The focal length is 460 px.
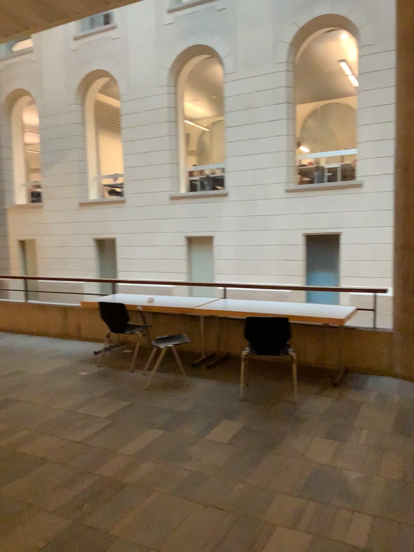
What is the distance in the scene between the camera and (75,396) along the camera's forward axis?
4.49 m

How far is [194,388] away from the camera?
186 inches

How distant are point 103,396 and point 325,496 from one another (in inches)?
97.0

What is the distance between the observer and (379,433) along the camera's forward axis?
11.7ft

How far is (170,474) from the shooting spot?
9.91 ft

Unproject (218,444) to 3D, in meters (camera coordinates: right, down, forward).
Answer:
(0.07, 1.28, 3.44)

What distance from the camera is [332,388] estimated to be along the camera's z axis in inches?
181

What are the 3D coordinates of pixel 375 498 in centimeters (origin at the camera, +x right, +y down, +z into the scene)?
(99, 133, 271)

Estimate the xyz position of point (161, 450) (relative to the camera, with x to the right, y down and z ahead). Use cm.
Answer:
(-34, 129, 336)

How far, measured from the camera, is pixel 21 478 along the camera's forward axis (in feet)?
9.84

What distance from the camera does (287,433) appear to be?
3.59m

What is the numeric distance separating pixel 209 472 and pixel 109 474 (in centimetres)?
66

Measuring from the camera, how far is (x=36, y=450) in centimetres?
338

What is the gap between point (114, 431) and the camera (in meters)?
3.69
